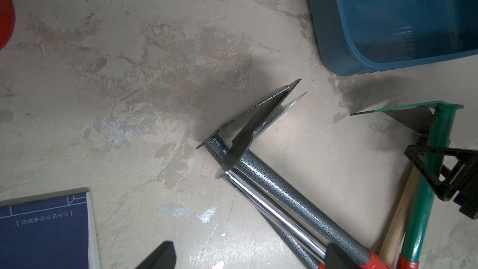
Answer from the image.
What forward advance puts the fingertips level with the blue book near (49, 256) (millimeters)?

57 mm in the pointing direction.

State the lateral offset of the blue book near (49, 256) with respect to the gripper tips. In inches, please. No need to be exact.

Something like 8 in left.

